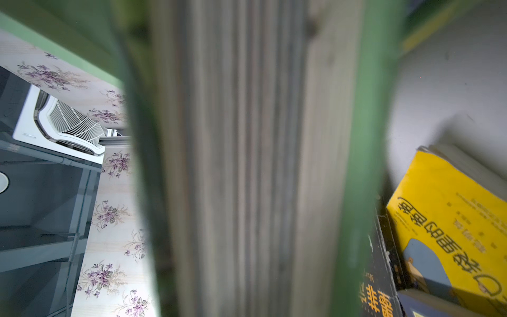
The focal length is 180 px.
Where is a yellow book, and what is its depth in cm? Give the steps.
Position in the image: (449, 216)
Edges: (447, 160), (447, 299)
Size in pixels = 299 - 160 = 139 px
True size ≈ 12.2 cm
Distance from the camera = focal length * true size / size in pixels = 180 * 12.2 / 139 = 15.8 cm
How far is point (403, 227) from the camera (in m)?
0.210
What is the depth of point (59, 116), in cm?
167.9
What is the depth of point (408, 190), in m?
0.197
